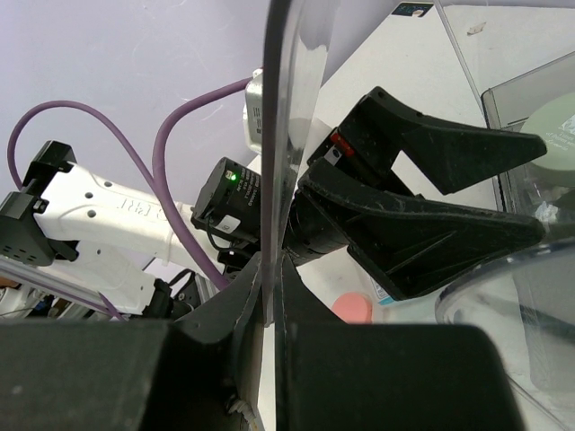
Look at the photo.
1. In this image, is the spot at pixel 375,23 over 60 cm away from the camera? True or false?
True
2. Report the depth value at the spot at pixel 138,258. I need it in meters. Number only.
0.929
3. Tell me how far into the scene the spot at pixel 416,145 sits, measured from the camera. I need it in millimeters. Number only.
260
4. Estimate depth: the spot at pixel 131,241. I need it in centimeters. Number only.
34.4
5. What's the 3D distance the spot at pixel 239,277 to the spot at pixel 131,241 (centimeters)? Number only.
26.8
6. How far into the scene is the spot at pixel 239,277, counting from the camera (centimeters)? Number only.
11.4
